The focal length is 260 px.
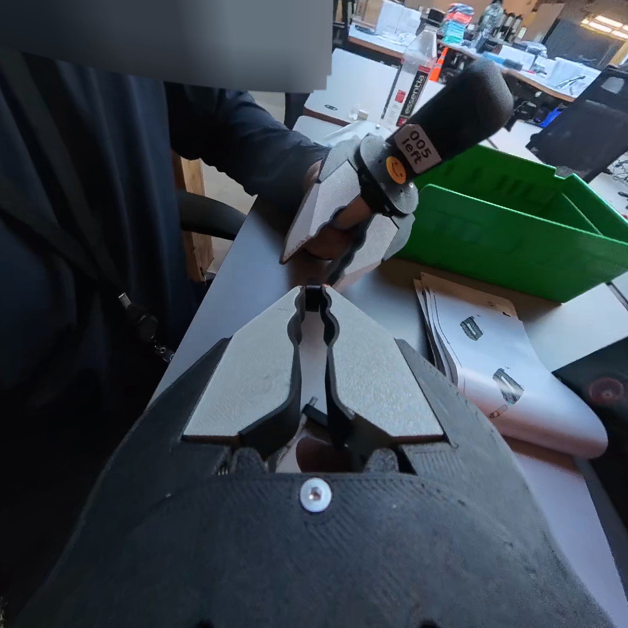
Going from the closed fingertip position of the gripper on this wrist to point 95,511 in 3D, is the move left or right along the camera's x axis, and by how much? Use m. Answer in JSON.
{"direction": "left", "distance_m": 0.042}

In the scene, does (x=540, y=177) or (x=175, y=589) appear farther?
(x=540, y=177)

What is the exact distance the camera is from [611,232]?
1.124ft

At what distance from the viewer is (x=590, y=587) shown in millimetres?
174

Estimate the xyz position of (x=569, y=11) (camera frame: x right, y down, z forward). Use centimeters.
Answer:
(412.4, -487.9, 425.6)

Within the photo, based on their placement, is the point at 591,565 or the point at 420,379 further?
the point at 591,565

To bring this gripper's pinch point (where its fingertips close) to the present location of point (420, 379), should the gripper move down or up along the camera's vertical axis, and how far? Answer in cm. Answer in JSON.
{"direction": "down", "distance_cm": 3.4}

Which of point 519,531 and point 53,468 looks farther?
point 53,468

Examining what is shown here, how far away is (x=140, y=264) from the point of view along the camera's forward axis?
0.862ft

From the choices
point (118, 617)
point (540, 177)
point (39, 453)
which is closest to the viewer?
point (118, 617)

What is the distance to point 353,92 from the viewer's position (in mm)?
835

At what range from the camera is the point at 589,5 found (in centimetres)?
414.7

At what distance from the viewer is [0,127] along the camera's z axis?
14.7cm

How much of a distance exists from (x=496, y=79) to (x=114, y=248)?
30.9 centimetres

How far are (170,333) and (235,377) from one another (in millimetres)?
275

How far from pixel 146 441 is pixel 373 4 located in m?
4.92

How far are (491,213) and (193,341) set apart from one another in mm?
324

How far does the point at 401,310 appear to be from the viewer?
29.9 centimetres

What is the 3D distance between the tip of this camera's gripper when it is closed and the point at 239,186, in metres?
1.83

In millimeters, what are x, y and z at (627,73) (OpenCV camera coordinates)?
(1295, -994, 1089)

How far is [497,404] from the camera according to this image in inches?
8.16

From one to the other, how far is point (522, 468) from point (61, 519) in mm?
412

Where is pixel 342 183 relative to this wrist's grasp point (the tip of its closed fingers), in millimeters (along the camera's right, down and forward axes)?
(22, -84, 45)

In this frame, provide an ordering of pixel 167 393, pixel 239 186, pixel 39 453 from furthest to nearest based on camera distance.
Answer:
pixel 239 186
pixel 39 453
pixel 167 393

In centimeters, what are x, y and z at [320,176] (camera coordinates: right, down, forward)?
(0.5, -9.7, 18.6)

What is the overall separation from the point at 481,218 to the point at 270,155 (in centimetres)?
26.2

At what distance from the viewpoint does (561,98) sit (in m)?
2.19
